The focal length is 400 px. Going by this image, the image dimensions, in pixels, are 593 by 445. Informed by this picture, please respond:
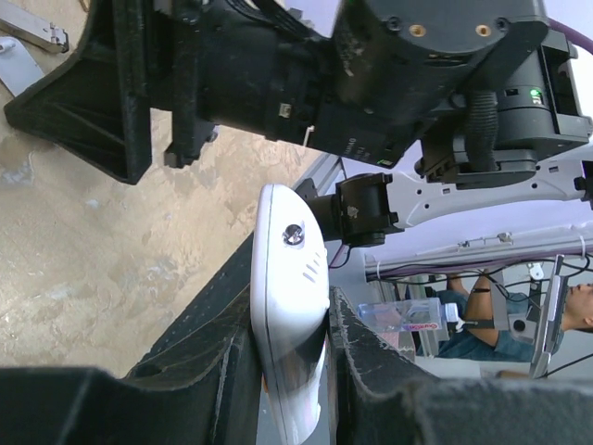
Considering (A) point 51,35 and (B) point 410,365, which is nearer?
(B) point 410,365

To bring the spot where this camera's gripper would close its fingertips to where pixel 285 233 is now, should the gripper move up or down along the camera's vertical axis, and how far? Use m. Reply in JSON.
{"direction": "up", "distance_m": 0.023}

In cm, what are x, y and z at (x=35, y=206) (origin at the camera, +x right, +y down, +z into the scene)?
(-14.8, -0.9, 23.3)

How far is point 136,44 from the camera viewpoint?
0.161m

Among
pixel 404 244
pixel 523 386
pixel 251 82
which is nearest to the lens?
pixel 523 386

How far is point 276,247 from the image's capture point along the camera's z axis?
105 mm

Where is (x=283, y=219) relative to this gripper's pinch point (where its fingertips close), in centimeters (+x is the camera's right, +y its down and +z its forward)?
(-0.4, -2.6, -3.9)

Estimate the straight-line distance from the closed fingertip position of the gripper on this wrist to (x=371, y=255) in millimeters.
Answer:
747

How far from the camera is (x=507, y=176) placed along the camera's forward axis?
20.8cm

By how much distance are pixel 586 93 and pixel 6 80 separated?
1.079ft

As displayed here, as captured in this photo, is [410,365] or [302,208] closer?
[410,365]

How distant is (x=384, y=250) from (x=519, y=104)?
0.682 m

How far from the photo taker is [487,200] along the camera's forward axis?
16.44 inches

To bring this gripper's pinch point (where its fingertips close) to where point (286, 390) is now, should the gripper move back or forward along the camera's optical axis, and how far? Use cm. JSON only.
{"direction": "back", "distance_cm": 2.9}

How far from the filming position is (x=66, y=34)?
10.05 inches

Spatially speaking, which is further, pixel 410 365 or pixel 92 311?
pixel 92 311

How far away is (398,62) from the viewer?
13.0 cm

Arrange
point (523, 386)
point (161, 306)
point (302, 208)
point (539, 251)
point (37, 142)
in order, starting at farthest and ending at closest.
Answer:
1. point (539, 251)
2. point (161, 306)
3. point (37, 142)
4. point (302, 208)
5. point (523, 386)

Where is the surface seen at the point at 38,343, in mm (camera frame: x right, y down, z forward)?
(-141, 66, 223)

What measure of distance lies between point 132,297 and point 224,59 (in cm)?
18.2

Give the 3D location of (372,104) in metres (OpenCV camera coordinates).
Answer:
(0.030, -0.047, 0.159)

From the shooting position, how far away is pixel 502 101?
0.198 metres

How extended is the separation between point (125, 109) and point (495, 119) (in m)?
0.166

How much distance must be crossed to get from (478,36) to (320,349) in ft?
0.356

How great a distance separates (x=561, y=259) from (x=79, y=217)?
74.5cm

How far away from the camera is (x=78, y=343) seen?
243 millimetres

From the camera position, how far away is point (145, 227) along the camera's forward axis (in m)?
0.306
